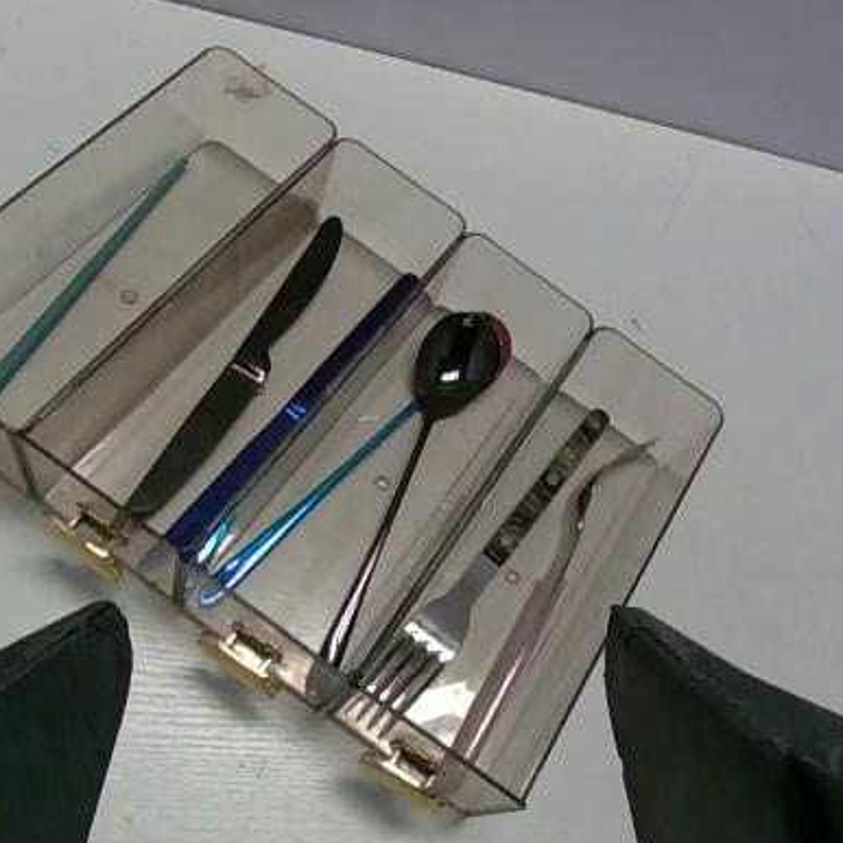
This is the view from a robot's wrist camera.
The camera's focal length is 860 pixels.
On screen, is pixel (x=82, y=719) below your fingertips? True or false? True
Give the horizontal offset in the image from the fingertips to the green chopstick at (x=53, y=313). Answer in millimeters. left 161
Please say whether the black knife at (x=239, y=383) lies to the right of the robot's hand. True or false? False
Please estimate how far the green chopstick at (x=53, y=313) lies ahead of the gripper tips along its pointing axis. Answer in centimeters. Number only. 25.8
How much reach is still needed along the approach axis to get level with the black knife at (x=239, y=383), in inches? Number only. 9.4
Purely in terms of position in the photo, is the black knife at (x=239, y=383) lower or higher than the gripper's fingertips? Higher
